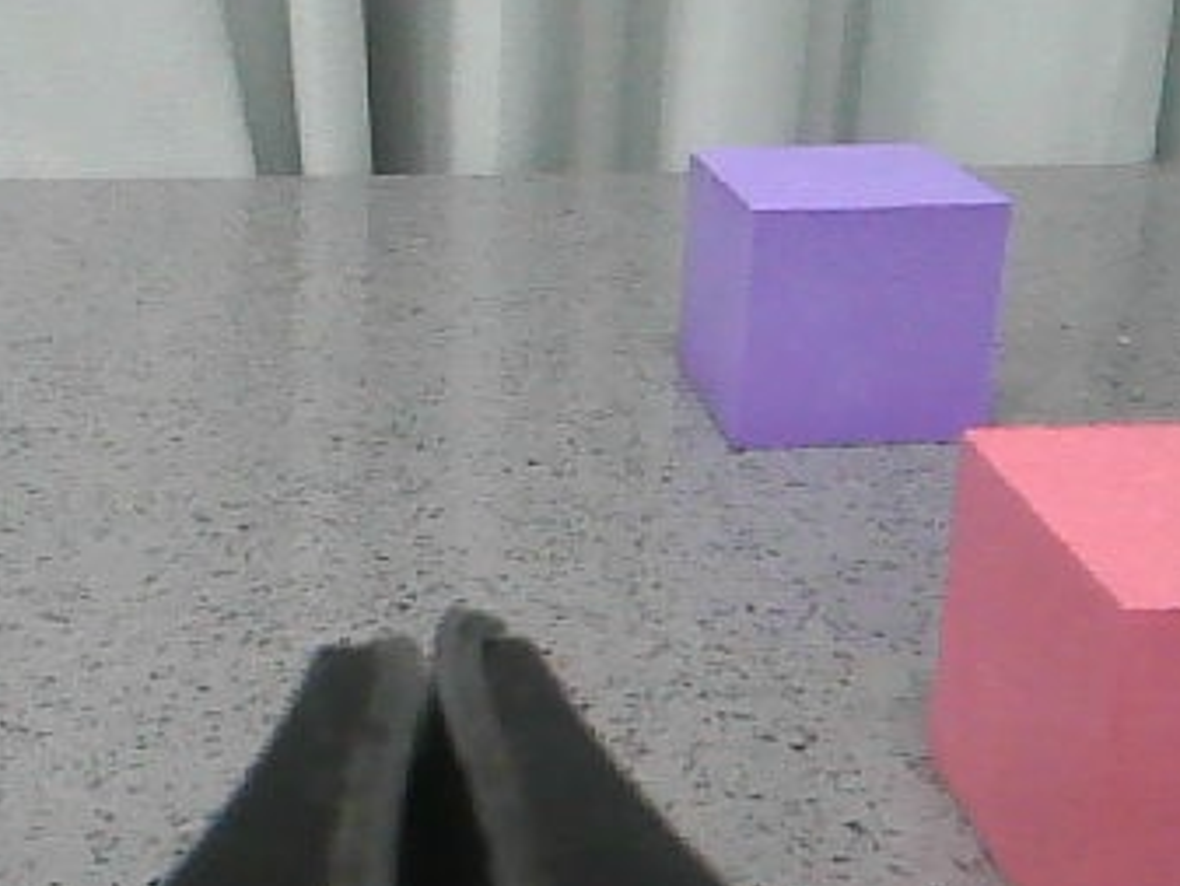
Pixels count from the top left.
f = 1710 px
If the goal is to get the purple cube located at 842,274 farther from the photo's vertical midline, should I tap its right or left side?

left

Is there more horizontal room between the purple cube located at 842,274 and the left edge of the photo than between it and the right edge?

yes

